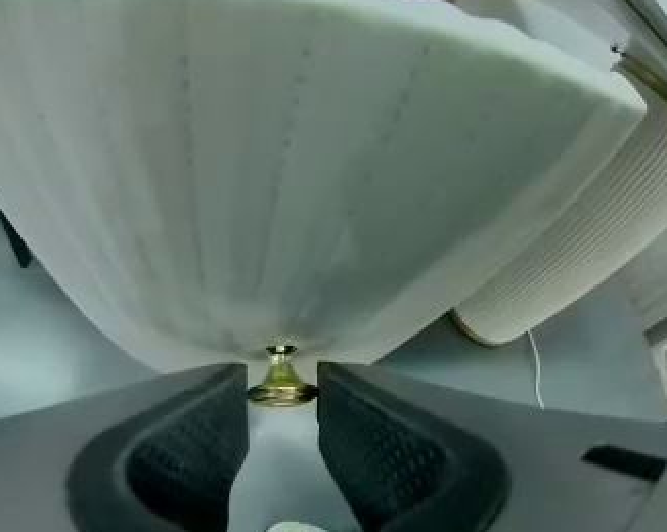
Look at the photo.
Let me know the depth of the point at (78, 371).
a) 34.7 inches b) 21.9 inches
b

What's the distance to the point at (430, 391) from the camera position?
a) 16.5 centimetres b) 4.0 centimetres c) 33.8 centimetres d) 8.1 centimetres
d

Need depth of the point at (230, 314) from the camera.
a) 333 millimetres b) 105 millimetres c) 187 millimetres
b

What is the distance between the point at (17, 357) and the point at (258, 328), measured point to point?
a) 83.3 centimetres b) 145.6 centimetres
a

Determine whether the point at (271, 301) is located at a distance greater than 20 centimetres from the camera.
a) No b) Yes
a

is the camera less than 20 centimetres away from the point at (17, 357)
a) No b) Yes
a

